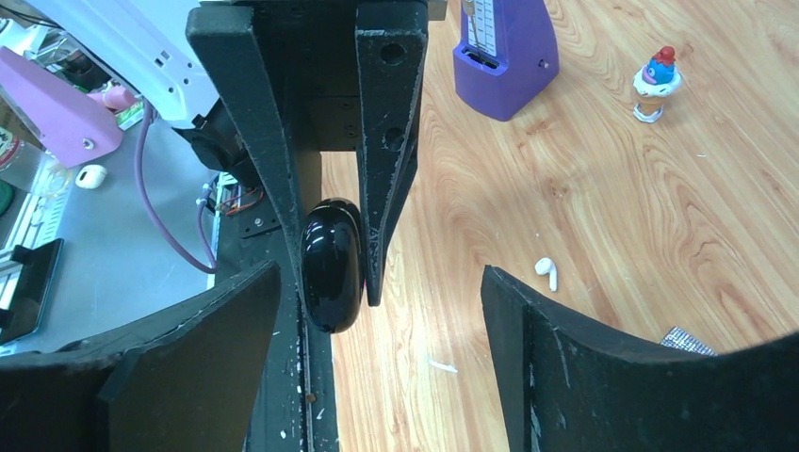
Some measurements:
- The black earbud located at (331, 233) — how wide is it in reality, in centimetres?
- 2.4 centimetres
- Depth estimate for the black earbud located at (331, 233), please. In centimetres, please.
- 15.1 centimetres
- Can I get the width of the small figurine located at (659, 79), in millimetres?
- 37 millimetres
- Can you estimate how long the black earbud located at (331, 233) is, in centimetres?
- 5.2 centimetres
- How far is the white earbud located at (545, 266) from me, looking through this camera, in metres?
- 0.382 metres
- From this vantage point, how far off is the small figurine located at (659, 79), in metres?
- 0.382 metres
